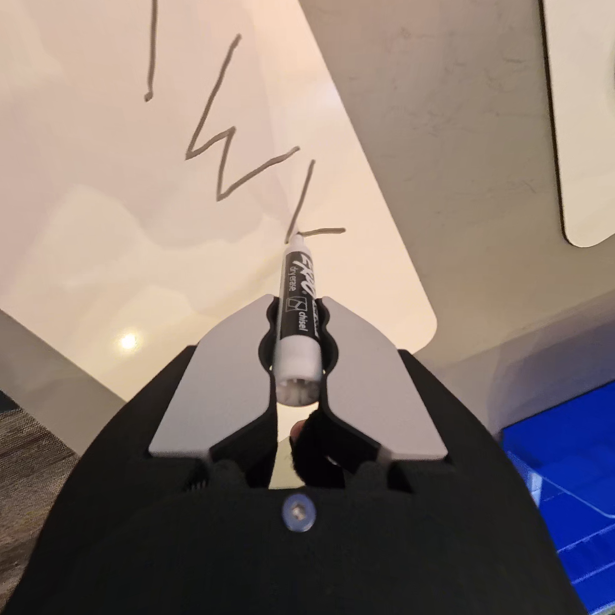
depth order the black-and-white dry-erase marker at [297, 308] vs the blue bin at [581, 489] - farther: The blue bin
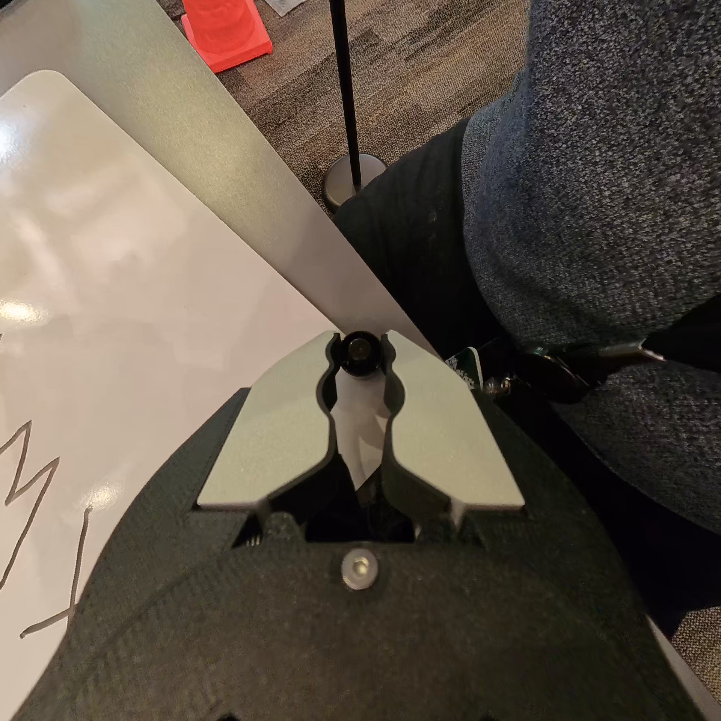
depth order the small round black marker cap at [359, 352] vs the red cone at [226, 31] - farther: The red cone
